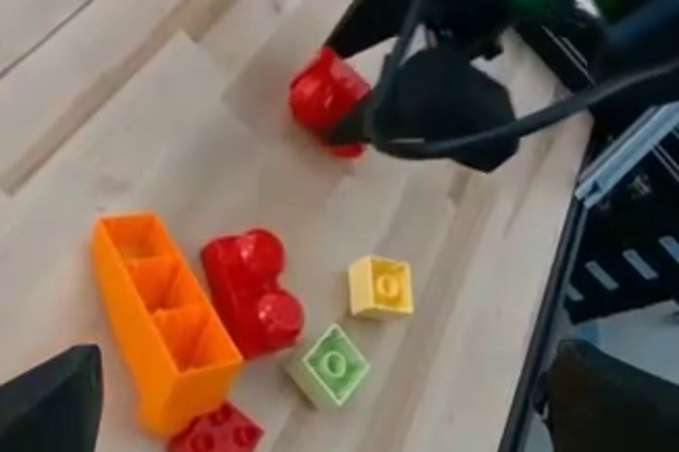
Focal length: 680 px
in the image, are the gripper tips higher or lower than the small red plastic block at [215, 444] higher
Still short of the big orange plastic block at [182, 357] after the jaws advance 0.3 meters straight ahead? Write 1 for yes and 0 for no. 0
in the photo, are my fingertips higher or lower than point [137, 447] higher
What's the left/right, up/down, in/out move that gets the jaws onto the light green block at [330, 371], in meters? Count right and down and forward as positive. +0.025, +0.122, +0.212
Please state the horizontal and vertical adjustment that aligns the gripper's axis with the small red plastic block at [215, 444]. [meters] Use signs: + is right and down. -0.031, +0.131
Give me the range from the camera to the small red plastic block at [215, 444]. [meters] 0.306
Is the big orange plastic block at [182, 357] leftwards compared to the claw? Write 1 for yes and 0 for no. 1
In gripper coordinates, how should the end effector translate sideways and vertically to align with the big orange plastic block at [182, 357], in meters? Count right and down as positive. -0.044, +0.085
